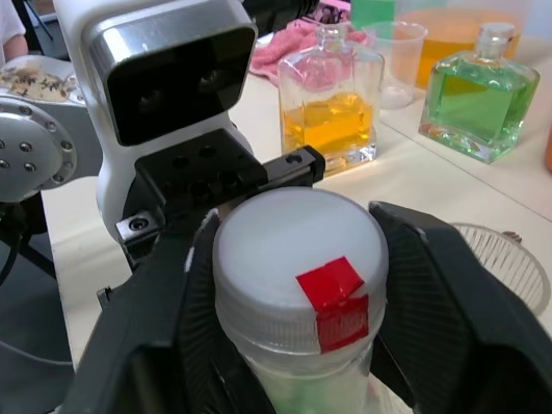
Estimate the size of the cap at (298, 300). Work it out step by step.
Physical size ~ 4.1 cm
Edge pixels: (296, 370), (303, 188)
Apparent size = sqrt((303 - 296)**2 + (370 - 188)**2) = 182 px
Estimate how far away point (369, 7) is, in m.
0.641
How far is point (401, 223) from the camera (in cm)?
7.9
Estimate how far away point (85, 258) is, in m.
0.352
